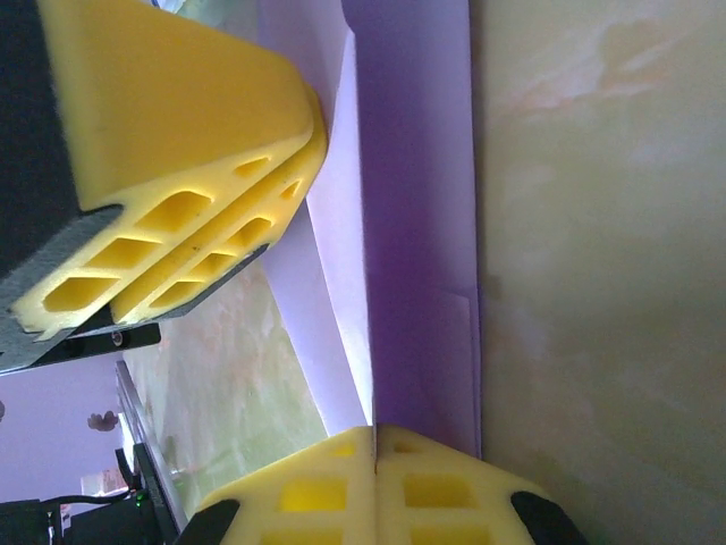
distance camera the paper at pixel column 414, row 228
That's 3.3 inches.

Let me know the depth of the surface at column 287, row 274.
Roughly 5.5 inches from the viewpoint.

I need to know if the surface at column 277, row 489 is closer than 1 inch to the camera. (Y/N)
N

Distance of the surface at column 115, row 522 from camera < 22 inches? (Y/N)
Y

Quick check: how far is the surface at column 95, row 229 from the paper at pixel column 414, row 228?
Close to 2.1 inches.

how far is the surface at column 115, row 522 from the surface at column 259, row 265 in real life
Just about 13.3 inches.

